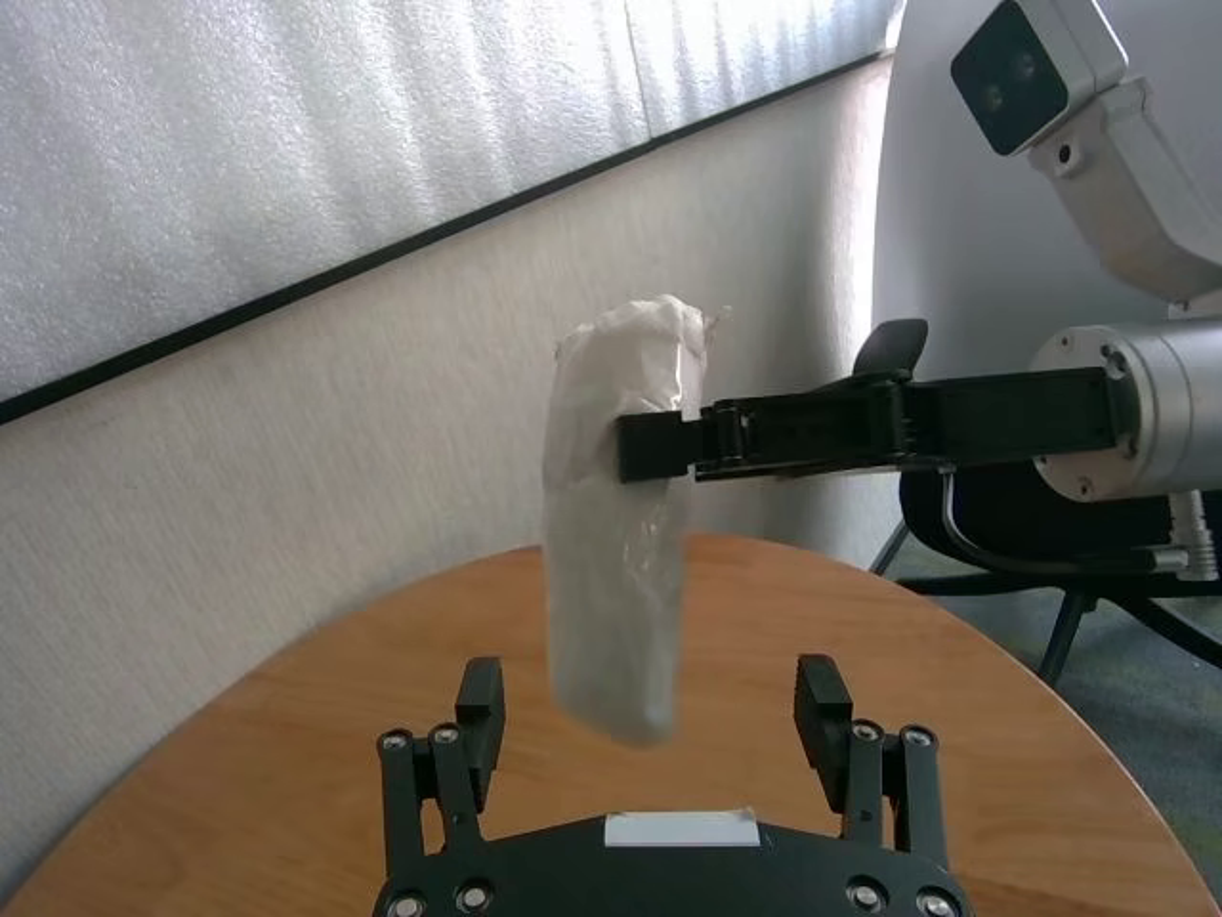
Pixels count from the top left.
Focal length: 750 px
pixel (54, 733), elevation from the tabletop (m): 0.05
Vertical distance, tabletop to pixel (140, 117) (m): 0.37
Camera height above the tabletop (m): 0.33
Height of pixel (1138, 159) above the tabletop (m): 0.26
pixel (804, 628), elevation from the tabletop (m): 0.00
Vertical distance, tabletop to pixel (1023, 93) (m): 0.29
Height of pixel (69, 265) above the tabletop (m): 0.30
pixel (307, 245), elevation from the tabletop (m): 0.27
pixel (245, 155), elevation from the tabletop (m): 0.33
